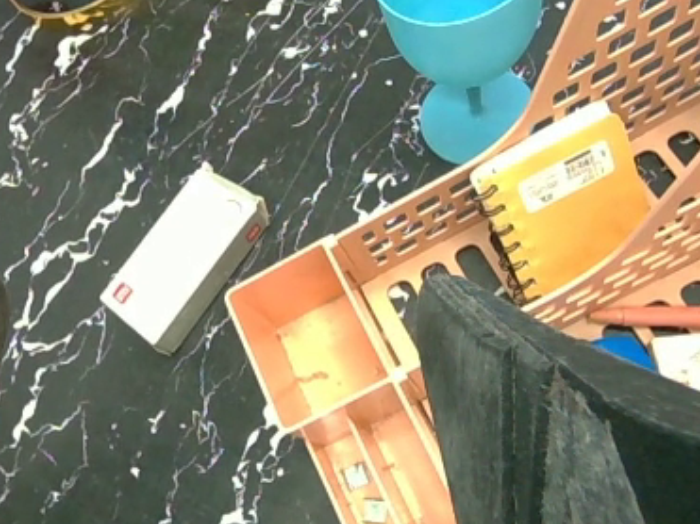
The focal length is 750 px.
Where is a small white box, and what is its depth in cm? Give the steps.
Pixel: (212, 225)
Endpoints: (133, 329), (239, 187)
Apparent span = √((239 - 133)² + (329 - 187)²) = 177 px
Physical span ≈ 11.6 cm
Distance from the camera = focal length × physical span / apparent span = 750 × 11.6 / 177 = 49.2 cm
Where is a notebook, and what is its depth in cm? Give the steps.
Pixel: (565, 196)
Endpoints: (495, 235), (634, 166)
Apparent span = √((634 - 495)² + (235 - 166)²) = 155 px
Physical span ≈ 8.0 cm
Distance from the camera = focal length × physical span / apparent span = 750 × 8.0 / 155 = 38.7 cm
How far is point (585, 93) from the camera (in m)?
0.370
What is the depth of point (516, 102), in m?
0.483
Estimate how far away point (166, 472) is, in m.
0.474
